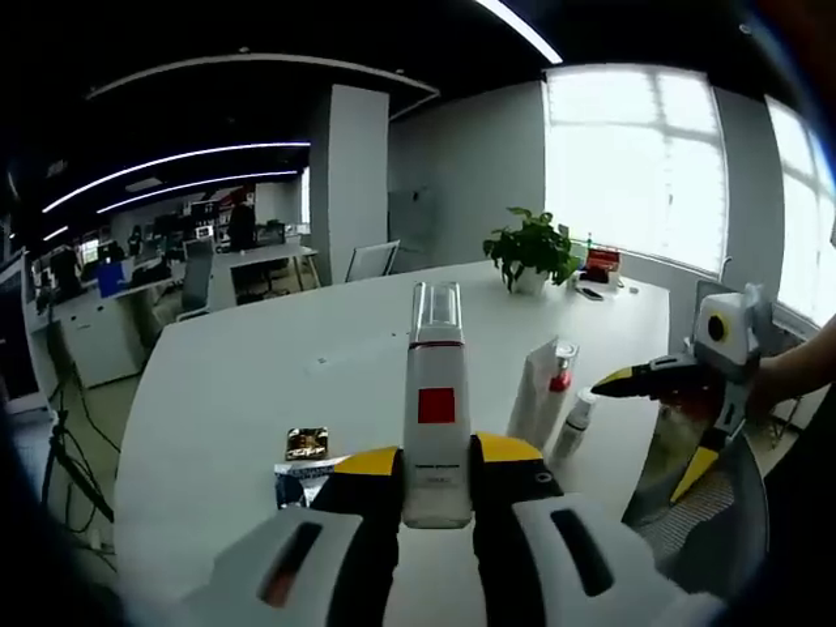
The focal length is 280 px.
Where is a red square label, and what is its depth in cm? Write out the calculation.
Pixel: (436, 401)
Endpoints: (418, 405), (453, 405)
Size in pixels = 453 - 418 = 35 px
True size: about 1.4 cm
Distance from the camera = focal length * true size / size in pixels = 280 * 1.4 / 35 = 11.2 cm
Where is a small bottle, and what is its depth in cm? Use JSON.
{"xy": [576, 423], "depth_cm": 26.4}
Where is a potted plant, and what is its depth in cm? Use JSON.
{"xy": [532, 254], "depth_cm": 94.8}
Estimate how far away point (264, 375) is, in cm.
50.1
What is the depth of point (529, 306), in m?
0.93
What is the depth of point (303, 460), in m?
0.31
